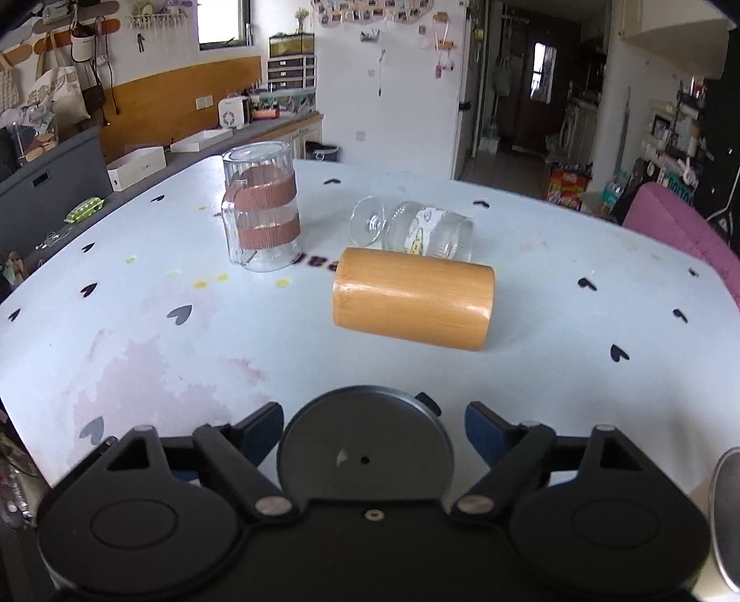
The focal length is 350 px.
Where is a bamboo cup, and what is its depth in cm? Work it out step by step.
Position in the image: (412, 297)
Edges: (333, 286), (491, 310)
Span in pixels = √((491 - 333)² + (310 - 286)²) = 160 px
Real span ≈ 11.7 cm
Depth = focal length × real span / span in pixels = 350 × 11.7 / 160 = 25.6 cm
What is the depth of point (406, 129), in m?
2.23
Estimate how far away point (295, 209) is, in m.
0.34
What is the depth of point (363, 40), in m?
1.85
